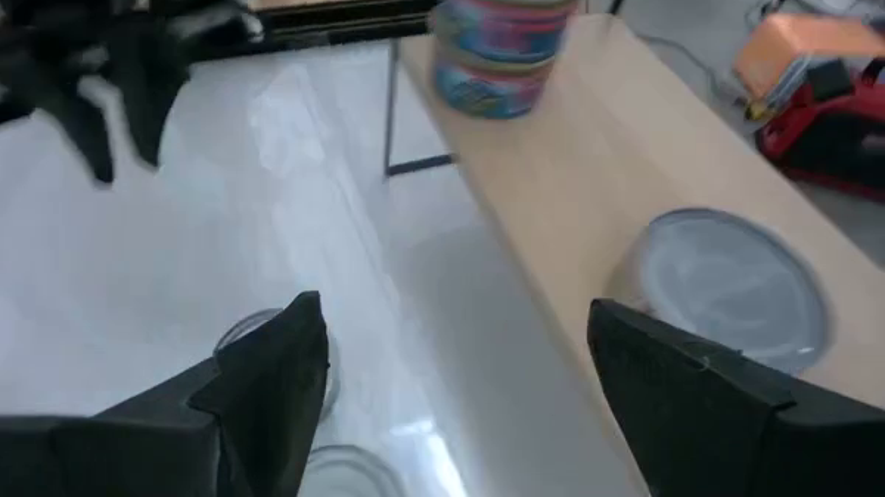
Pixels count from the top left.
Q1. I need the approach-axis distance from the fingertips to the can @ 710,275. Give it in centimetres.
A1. 10.3 centimetres

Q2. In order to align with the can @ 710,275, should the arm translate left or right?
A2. Right

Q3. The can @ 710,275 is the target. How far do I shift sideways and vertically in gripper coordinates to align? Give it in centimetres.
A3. Right: 12.3 centimetres, down: 3.9 centimetres

